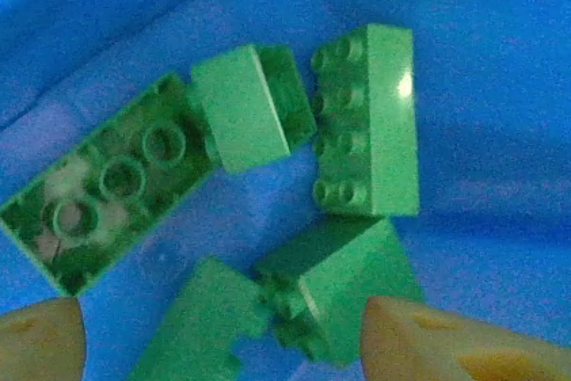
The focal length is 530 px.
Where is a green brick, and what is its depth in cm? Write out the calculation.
Location: (365, 145)
Endpoints: (364, 27), (366, 214)
Size in the image = √((366 − 364)² + (214 − 27)²) = 187 px
True size ≈ 6.1 cm
Distance from the camera = focal length × true size ÷ size in the image = 530 × 6.1 ÷ 187 = 17.3 cm
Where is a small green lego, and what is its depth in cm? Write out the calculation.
Location: (319, 278)
Endpoints: (275, 331), (402, 247)
Size in the image = √((402 − 275)² + (331 − 247)²) = 152 px
True size ≈ 4.9 cm
Distance from the camera = focal length × true size ÷ size in the image = 530 × 4.9 ÷ 152 = 17.1 cm
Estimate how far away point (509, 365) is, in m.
0.071
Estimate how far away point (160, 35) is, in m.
0.181
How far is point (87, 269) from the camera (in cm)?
14.2
